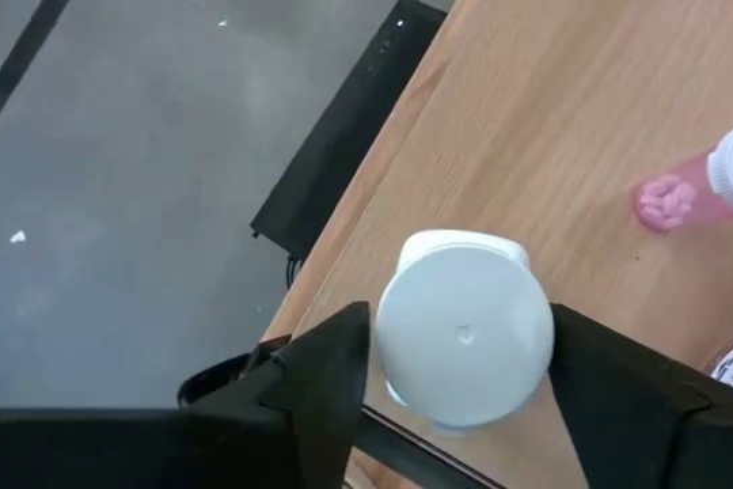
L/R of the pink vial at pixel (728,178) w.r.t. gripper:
Right
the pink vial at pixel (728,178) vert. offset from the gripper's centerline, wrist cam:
3.3 centimetres up
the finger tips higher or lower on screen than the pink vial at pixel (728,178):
Lower
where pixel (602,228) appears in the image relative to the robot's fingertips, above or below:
Above
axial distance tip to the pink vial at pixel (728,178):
2.0 centimetres
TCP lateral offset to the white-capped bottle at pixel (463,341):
0.2 centimetres to the left
